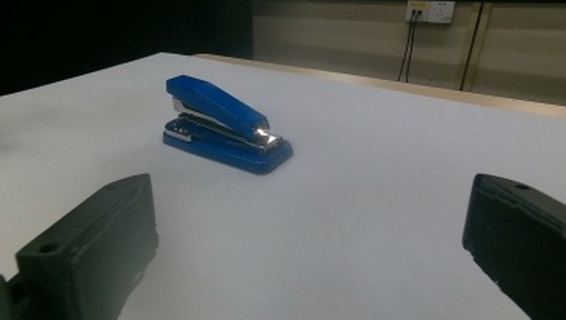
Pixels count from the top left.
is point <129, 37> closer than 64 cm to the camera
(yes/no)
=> no
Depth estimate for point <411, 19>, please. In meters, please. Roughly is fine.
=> roughly 1.33 m
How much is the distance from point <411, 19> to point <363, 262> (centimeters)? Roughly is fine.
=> roughly 138 cm
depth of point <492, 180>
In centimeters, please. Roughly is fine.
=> roughly 8 cm
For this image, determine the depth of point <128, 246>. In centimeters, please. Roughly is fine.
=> roughly 8 cm
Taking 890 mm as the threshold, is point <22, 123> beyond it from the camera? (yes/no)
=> no
